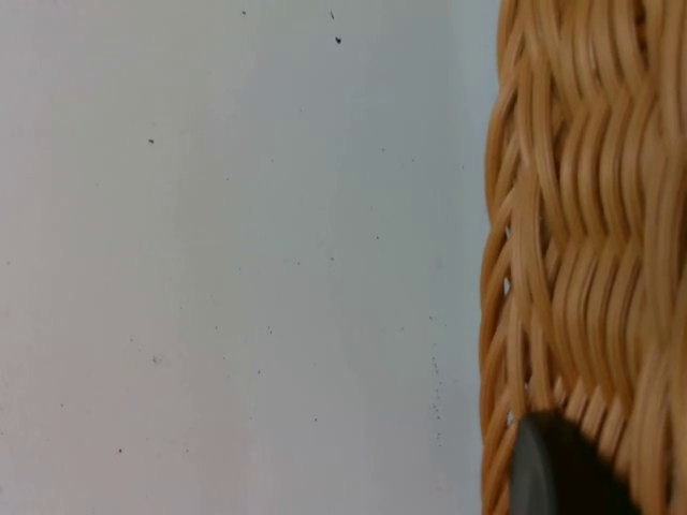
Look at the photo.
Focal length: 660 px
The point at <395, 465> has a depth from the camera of 31 cm.
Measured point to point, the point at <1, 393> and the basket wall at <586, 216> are 21 cm apart.
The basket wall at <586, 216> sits 10 cm from the camera.
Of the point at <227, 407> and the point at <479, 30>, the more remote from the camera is the point at <479, 30>.
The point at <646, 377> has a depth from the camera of 9 cm.
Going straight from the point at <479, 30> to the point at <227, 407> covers 23 cm.
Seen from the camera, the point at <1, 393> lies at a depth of 23 cm.
